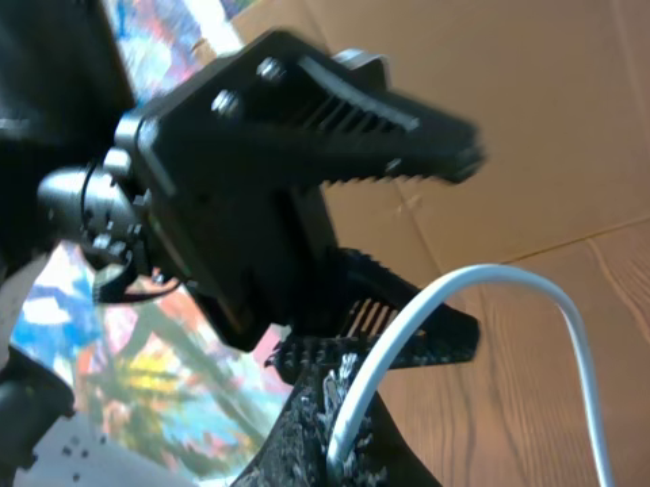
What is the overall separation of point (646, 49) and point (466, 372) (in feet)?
1.737

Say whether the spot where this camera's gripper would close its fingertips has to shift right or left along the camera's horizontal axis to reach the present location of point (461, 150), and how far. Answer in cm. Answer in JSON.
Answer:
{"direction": "right", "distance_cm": 3.1}

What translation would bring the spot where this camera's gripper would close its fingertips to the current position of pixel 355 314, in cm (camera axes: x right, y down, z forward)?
(1.4, -0.4, 9.4)

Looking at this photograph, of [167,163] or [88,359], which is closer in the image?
[167,163]

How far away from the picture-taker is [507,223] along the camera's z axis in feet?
2.577

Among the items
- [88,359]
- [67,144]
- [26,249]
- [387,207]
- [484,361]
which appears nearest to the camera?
[67,144]

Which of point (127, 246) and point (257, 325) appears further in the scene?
point (257, 325)

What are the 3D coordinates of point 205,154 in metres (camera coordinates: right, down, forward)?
(-0.029, -0.021, 0.104)

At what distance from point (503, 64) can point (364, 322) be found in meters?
0.621

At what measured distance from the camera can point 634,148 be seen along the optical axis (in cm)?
68.5

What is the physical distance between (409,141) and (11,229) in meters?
0.185

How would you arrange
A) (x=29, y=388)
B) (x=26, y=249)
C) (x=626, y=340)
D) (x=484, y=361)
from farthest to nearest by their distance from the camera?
(x=484, y=361), (x=626, y=340), (x=29, y=388), (x=26, y=249)

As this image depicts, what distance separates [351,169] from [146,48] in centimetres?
79.0

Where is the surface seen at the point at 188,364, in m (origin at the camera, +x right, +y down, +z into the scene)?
(-0.352, 0.313, 1.133)

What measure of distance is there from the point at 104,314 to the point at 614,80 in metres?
1.161

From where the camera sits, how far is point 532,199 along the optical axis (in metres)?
0.756

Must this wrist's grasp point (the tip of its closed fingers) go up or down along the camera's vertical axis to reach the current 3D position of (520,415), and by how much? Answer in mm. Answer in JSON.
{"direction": "down", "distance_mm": 181}

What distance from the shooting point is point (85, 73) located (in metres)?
0.170

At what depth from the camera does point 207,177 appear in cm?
10.7

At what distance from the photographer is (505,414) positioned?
55.9 cm

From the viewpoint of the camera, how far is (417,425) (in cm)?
61.3

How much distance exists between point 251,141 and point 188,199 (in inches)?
1.07

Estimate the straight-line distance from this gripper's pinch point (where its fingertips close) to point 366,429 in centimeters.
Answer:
3.0

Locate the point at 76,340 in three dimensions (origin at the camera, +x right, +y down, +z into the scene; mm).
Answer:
(-667, 260, 1167)

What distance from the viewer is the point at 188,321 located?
3.459ft

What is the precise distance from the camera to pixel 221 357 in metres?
1.096

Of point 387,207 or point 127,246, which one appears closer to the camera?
point 127,246
